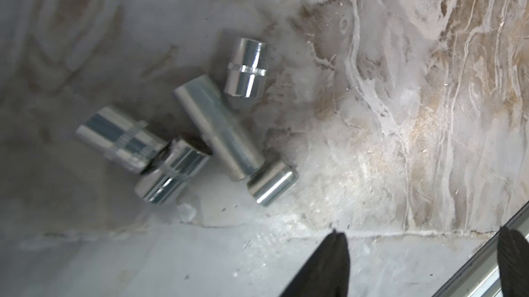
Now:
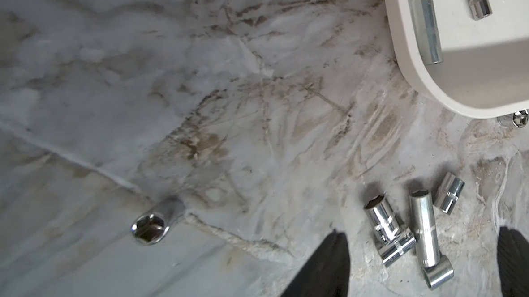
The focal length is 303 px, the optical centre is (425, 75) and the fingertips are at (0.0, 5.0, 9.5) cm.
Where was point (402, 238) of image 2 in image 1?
[176, 157]
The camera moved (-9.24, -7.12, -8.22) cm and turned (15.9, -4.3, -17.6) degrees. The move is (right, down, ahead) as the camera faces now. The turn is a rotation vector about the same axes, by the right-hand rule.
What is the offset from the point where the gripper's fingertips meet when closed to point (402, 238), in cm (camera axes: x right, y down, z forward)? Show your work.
Same point in image 1: (176, 157)
Lens distortion: small
Without the rotation = (176, 157) rotated by (-15.9, 4.3, 17.6) degrees = (168, 165)
Shift in x = 168 − 402 = -234 px
Pixels from centre = 168 − 425 = -257 px
Depth = (focal length × move right − pixels from centre × move ahead) / shift = (303 × (-9.24) − (-257) × (-8.22)) / (-234) = (-2799.72 − 2112.54) / (-234) = -4912.26 / (-234) = 21.0 cm
Right of the camera ≈ -1.6 cm
Down from the camera ≈ 10.6 cm
From the fingertips = (right, down, depth) − fingertips = (-1.6, 10.6, 21.0) − (0.0, 5.0, 9.5) = (-1.6, 5.6, 11.5) cm
Between the fingers? no
